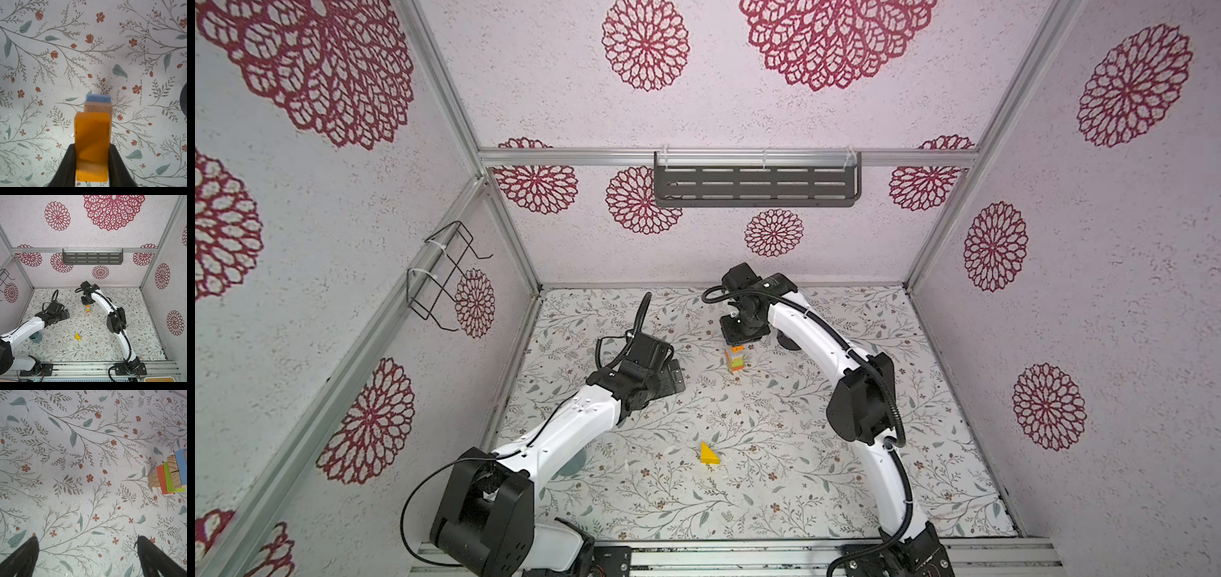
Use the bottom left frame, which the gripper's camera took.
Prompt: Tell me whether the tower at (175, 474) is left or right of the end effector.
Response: Should be right.

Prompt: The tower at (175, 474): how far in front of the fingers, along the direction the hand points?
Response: Approximately 12.3 cm.

